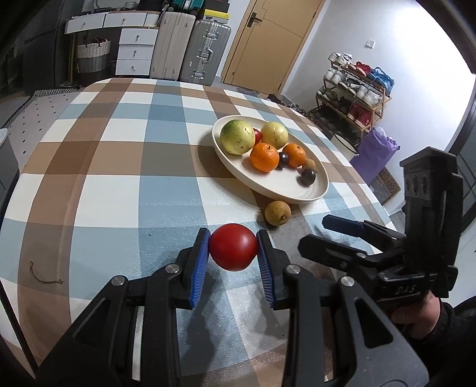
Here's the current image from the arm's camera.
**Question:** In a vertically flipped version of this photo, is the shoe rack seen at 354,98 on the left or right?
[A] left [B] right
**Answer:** [B]

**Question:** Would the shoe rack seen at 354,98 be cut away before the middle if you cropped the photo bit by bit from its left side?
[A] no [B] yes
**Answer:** [A]

